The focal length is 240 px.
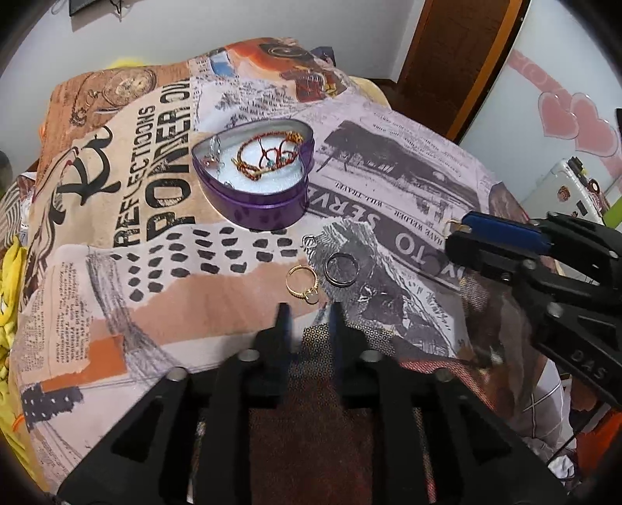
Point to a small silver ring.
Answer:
(308, 242)

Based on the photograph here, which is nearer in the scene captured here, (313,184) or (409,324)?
(409,324)

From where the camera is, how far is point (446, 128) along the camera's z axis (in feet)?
4.820

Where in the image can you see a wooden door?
(455, 58)

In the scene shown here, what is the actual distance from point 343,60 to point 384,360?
6.421 ft

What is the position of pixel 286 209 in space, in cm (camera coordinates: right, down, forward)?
(-1.6, -2.7, 15.2)

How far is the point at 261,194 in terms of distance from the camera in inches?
5.44

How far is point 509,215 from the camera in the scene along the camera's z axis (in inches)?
8.04

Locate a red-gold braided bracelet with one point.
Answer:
(264, 157)

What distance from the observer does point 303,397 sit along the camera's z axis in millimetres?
103

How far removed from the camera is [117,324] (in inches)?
3.58

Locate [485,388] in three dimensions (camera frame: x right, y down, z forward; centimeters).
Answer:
(10.8, 8.6, 10.1)

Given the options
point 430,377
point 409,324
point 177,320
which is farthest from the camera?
point 409,324

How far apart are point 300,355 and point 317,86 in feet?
1.297

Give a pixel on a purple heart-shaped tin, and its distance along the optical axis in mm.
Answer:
[259, 210], 147 mm

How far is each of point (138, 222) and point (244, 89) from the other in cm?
22.6

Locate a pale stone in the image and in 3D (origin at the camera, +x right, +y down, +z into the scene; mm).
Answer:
[312,297], at (1, 28, 139)

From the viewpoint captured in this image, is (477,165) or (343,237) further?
(477,165)

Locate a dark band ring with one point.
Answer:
(342,269)

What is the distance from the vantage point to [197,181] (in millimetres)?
185

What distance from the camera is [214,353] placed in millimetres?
99

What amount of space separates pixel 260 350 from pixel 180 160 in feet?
0.586

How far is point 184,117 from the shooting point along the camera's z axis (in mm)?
213
